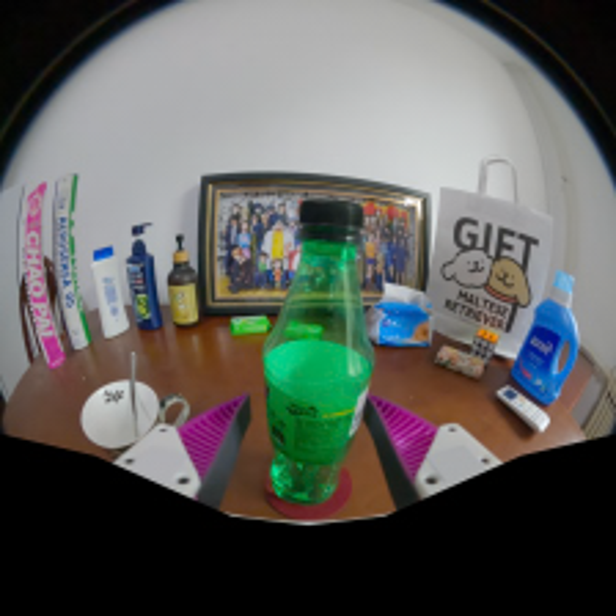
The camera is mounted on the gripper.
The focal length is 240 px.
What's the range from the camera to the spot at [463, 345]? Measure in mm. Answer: 482 millimetres.
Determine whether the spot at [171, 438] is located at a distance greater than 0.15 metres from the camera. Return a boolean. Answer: False
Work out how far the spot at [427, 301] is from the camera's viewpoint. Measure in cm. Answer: 46.5 centimetres.
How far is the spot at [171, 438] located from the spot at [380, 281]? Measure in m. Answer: 0.614 metres.
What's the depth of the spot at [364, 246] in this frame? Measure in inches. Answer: 23.6 inches.
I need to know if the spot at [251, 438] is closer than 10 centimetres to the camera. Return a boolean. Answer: False
